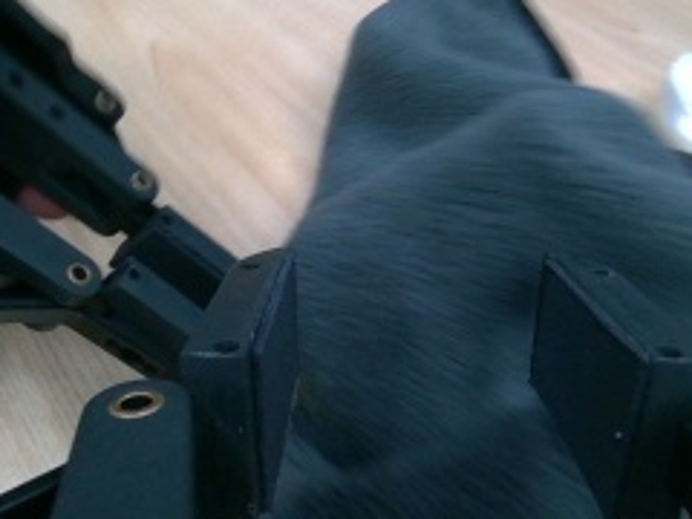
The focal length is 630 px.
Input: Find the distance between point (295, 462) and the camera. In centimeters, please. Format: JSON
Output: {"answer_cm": 15.5}
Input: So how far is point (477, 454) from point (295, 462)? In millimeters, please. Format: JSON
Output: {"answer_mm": 45}
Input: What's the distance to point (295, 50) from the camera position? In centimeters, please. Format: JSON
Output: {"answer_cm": 28.2}
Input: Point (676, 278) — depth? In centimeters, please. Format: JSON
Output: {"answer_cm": 14.4}
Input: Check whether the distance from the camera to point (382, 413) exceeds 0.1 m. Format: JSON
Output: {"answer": true}
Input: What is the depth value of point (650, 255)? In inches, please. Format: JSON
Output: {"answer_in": 5.8}
